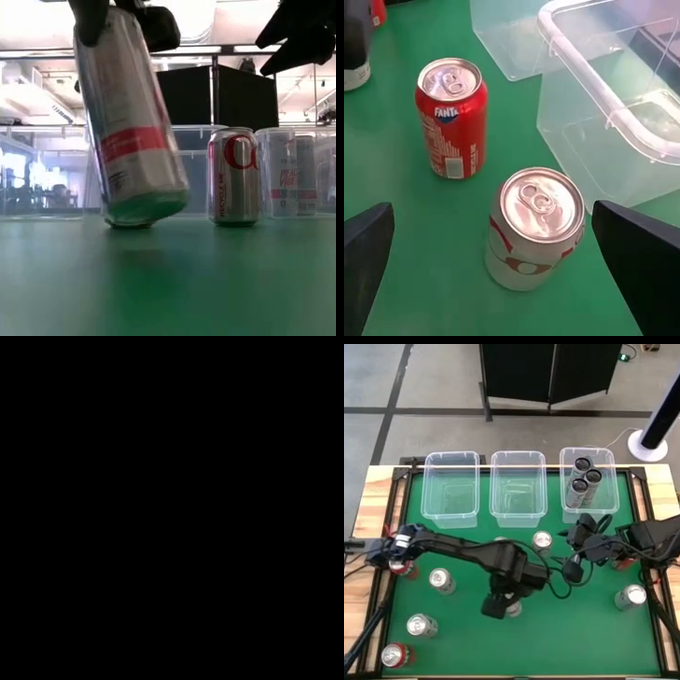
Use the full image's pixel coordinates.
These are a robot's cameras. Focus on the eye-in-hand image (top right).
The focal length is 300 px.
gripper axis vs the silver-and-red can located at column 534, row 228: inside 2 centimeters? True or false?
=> False
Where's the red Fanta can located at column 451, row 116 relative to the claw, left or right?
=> left
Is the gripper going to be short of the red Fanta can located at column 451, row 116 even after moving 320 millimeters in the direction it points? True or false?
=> False
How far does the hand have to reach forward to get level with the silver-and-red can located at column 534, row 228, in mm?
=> 68
